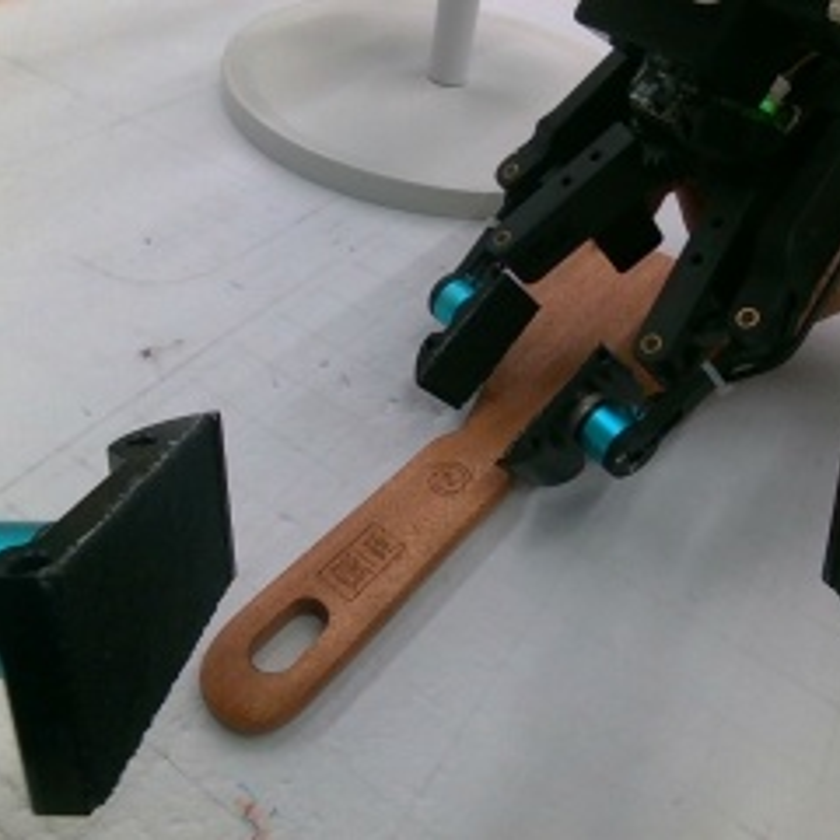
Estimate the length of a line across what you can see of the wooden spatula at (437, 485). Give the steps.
Real span ≈ 2.4 cm
Edges: (410, 460), (477, 521)
Span in pixels = sqrt((477 - 410)^2 + (521 - 460)^2) = 91 px
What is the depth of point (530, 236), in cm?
21.1
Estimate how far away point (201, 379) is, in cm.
22.3
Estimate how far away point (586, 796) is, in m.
0.16
